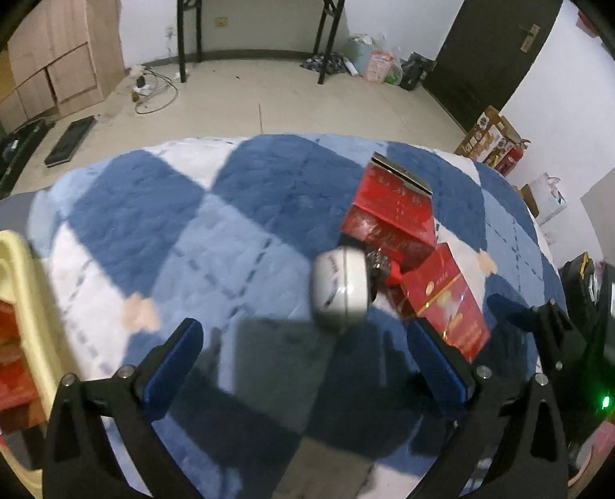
Tell me how far into the scene the surface at [441, 126] sits, measured from the camera. Report lengths in meters. A rough figure will do. Just the number.
Answer: 1.24
Quick one: depth of the surface at [224, 420]? Report lengths in meters. A rough figure will do. Just the number.
Answer: 0.11
Which is closer to where the photo was taken from, the surface at [398, 263] or the surface at [317, 107]?
Answer: surface at [398, 263]
Camera distance of the surface at [384, 65]? Report lengths in meters. A rough figure will do. Just the number.
Answer: 1.22
Using depth, how far is the surface at [224, 420] from the surface at [236, 85]? Report lengths in meters. A rough figure will do. Just the number.
Answer: 1.39
